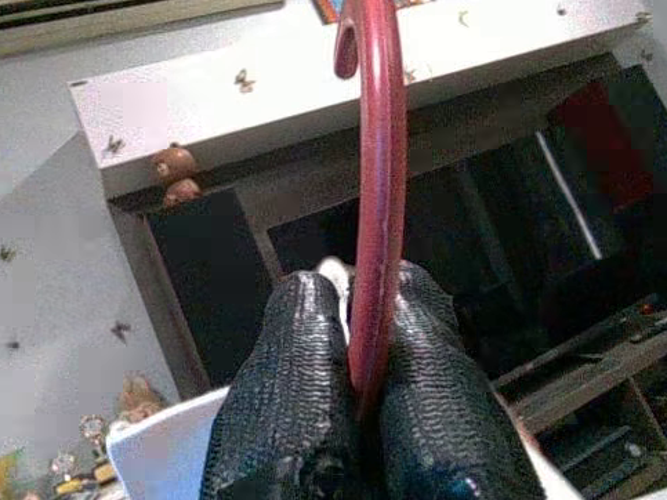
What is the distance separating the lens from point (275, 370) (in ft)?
0.211

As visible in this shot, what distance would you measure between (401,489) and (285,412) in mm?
14

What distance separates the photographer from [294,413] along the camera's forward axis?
5.9cm

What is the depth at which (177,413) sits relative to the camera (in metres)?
0.152

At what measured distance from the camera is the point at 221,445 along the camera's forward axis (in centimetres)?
6.1

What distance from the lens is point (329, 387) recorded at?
0.063m

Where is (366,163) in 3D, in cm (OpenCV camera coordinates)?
(0.4, -1.0, 6.2)

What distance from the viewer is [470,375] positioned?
6.5 cm

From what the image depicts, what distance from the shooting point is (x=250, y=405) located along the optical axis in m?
0.062

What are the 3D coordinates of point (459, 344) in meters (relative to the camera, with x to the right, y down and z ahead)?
(0.016, 0.012, 0.072)

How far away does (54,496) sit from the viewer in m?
1.175

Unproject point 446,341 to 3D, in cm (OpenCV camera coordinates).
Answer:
(1.4, 1.1, 7.0)

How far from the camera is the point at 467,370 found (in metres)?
0.065
